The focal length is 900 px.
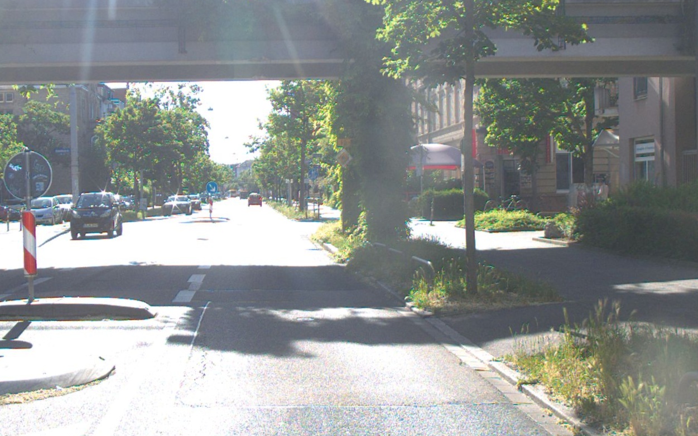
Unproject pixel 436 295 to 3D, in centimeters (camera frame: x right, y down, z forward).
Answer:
(116, 99, 1224)

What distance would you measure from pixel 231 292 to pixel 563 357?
24.3 feet

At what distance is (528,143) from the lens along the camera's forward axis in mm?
45520

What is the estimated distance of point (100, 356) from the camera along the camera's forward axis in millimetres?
7752

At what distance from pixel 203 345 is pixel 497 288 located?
14.6 ft

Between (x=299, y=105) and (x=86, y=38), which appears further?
(x=299, y=105)

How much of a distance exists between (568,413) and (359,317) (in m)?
5.14

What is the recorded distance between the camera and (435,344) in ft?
30.3

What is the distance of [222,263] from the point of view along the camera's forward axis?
2006 centimetres

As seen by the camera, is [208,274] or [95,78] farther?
[95,78]

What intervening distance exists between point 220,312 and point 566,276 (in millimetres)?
5703

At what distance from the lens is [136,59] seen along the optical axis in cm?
2194

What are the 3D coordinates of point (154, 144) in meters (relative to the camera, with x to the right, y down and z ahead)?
(-14.61, -5.25, 66.89)

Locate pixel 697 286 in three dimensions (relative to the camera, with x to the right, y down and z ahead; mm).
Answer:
(4627, 864, 12382)

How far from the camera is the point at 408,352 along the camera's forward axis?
28.7 feet

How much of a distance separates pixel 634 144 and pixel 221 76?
1459cm

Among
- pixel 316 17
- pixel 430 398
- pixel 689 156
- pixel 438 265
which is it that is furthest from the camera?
pixel 689 156

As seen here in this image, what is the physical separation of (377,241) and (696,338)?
41.7 feet

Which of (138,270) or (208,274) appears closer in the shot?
(208,274)

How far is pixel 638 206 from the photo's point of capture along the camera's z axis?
2007cm

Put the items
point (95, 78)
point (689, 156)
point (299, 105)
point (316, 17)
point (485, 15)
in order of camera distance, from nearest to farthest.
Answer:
point (485, 15) < point (316, 17) < point (95, 78) < point (689, 156) < point (299, 105)

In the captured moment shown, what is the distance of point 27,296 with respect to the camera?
44.0 feet

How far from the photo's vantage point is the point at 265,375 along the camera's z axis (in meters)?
7.59
